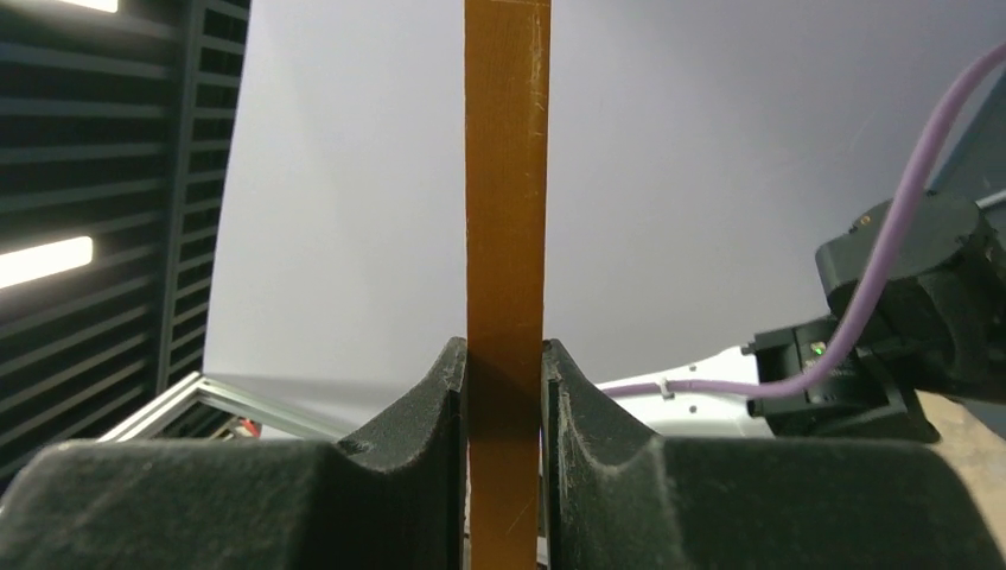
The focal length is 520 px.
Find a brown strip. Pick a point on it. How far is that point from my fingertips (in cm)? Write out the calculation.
Where the fingertips would meet: pixel (506, 346), depth ~ 15.0 cm
Brown strip: pixel (504, 23), depth ~ 11.6 cm
Forward = object depth - fingertip depth = 11.6 - 15.0 = -3.4 cm
Right of the fingertips ~ 0.0 cm
Down from the fingertips ~ -7.7 cm
Distance = sqrt(forward**2 + right**2 + down**2) = sqrt((-3.4)**2 + 0.0**2 + (-7.7)**2) = 8.4 cm
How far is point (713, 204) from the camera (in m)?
0.673
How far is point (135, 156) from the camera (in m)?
2.213
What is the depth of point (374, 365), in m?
0.825
